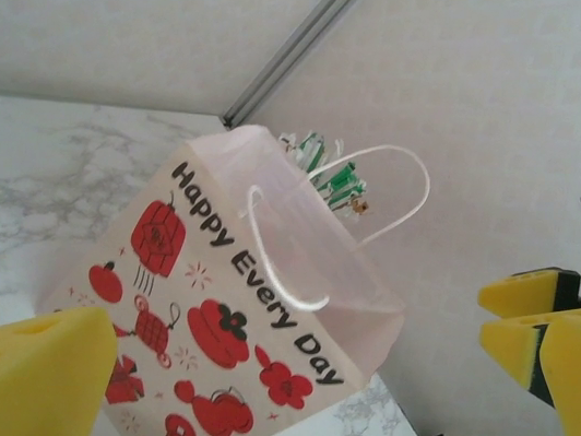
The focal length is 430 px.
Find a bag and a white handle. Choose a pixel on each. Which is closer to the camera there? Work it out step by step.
Bag: at (233, 354), depth ≈ 31.8 cm
White handle: at (386, 146), depth ≈ 74.3 cm
Compare the depths: 31.8 < 74.3
Answer: bag
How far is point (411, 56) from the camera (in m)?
0.72
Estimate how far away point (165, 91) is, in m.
0.73
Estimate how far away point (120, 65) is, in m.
0.63
